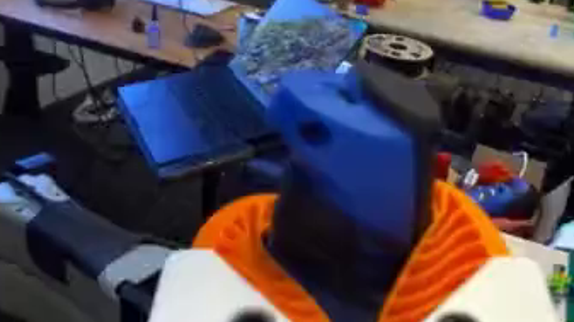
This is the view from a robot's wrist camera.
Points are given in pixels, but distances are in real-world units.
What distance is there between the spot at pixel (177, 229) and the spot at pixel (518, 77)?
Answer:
Approx. 131.0 cm
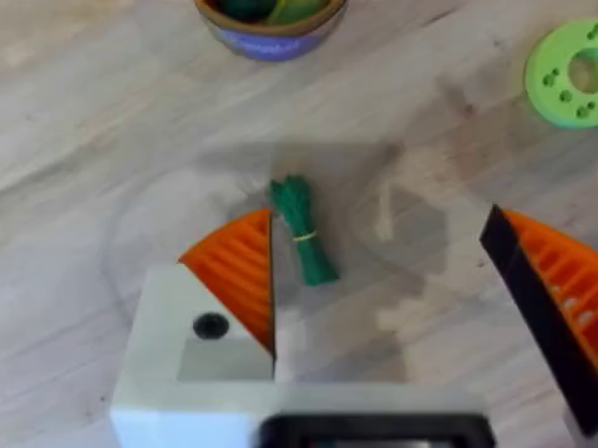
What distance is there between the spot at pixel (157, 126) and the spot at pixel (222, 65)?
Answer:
Approx. 8.0 cm
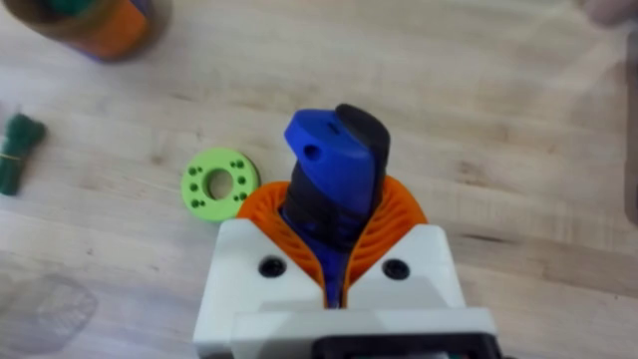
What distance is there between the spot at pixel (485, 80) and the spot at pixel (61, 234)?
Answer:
Approx. 58.5 cm
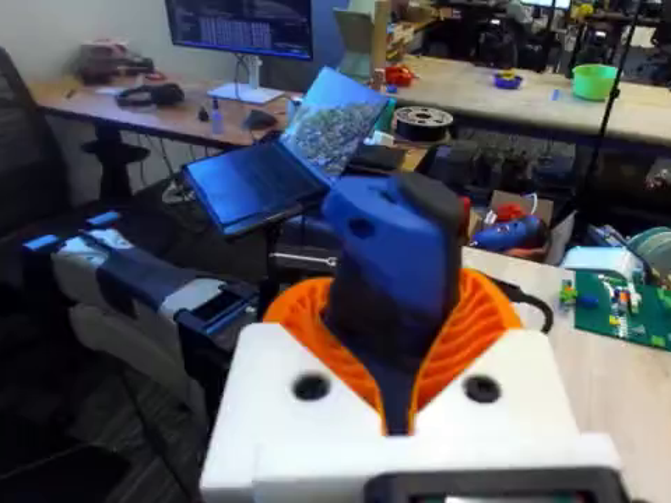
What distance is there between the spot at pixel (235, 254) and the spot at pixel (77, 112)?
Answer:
Approx. 90.4 cm
